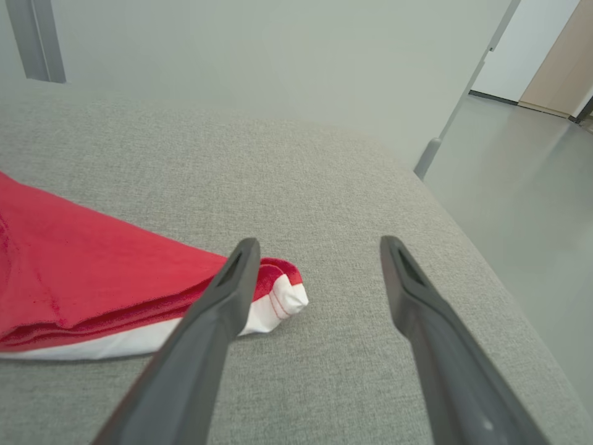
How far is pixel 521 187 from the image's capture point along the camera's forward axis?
1.903 m

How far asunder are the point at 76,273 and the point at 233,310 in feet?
0.367

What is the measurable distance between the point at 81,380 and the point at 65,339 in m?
0.023

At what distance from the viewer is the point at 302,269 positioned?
220 mm

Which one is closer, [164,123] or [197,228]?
[197,228]

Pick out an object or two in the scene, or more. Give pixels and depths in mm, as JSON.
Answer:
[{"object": "garment", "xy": [37, 259], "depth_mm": 149}, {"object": "floor", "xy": [531, 186], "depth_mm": 1949}]

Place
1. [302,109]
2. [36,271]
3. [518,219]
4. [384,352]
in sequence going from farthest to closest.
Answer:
[518,219] > [302,109] > [384,352] > [36,271]

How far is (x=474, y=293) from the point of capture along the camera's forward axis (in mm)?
252

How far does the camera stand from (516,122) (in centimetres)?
293.9

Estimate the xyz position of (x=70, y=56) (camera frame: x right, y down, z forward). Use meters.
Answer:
(-0.453, -0.333, 0.612)

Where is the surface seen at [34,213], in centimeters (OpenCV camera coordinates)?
(-13.7, -0.5, 16.1)

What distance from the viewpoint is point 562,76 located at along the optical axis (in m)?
2.898

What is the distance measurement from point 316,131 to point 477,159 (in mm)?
2070

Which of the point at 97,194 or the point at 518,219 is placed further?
the point at 518,219

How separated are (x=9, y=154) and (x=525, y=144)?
3.217m

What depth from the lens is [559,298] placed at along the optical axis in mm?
1222

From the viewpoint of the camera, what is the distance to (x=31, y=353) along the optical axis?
13.7 centimetres

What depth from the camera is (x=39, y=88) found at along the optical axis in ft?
1.095
